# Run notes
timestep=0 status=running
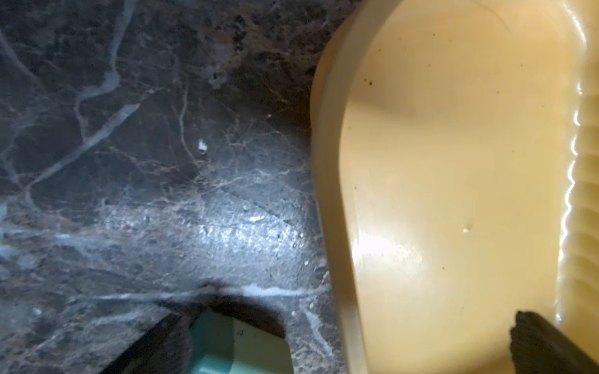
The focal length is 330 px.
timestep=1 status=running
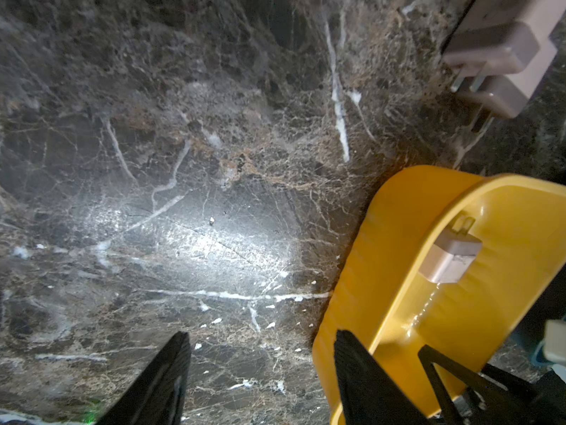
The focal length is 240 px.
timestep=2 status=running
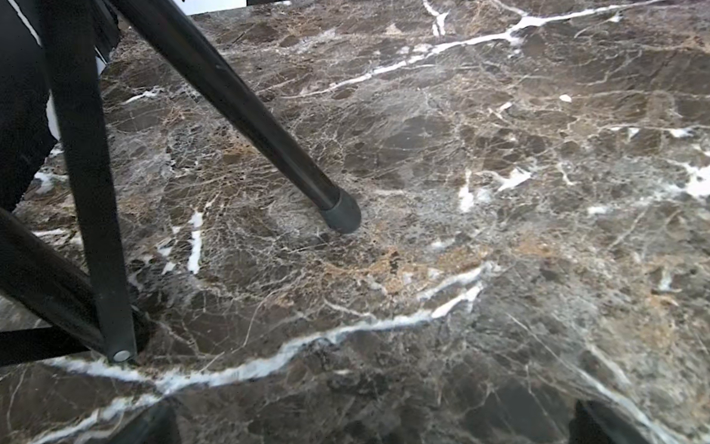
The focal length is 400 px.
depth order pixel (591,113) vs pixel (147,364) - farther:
pixel (591,113)
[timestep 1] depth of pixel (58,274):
6 in
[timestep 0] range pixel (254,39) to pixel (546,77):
5 in
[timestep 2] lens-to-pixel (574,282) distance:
7 in
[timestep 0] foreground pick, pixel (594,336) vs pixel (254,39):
pixel (254,39)
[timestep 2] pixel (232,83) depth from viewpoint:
5 in
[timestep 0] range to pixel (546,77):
6 in
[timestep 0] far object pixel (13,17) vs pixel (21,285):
pixel (21,285)
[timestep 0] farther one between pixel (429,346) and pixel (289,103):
pixel (429,346)
